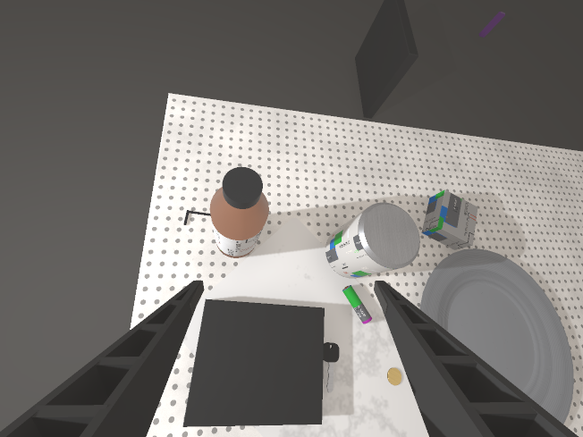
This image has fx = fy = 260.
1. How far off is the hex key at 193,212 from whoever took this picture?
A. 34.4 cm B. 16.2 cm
A
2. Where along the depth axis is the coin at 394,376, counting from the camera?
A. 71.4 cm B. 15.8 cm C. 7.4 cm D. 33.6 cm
D
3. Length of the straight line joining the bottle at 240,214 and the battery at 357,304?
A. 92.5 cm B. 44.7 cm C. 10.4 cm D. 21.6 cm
D
